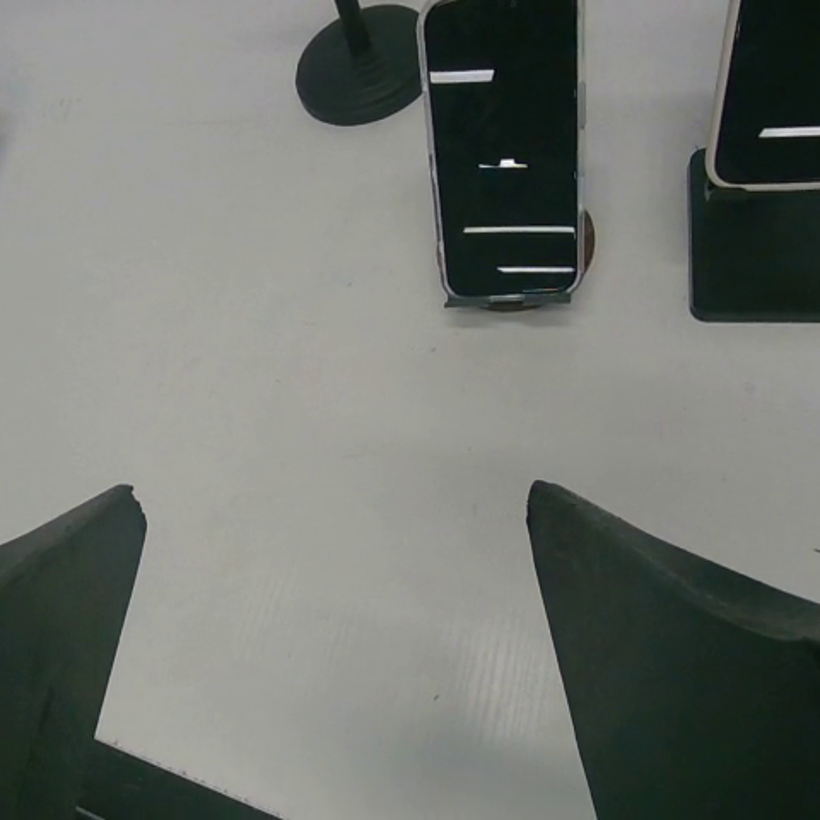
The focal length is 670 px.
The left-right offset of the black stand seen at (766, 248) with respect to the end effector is 23.0cm to the right.
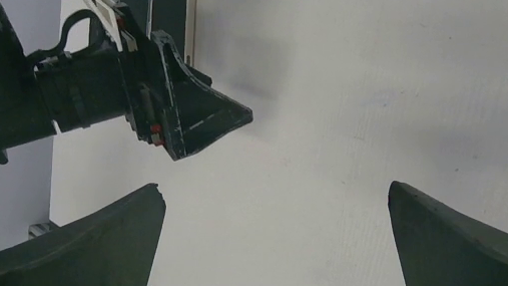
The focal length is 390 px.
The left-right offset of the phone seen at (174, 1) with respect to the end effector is 12.6cm to the left.
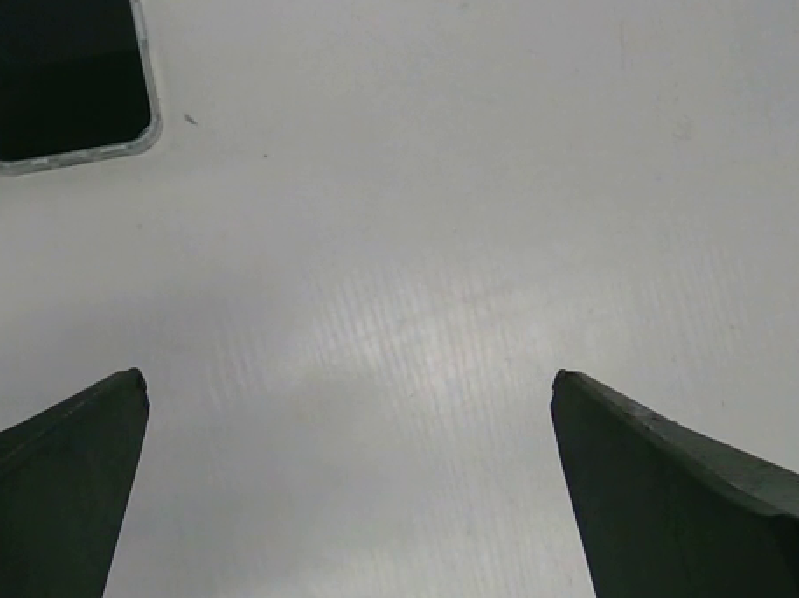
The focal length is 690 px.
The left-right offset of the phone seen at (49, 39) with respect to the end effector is 12.5cm to the left.
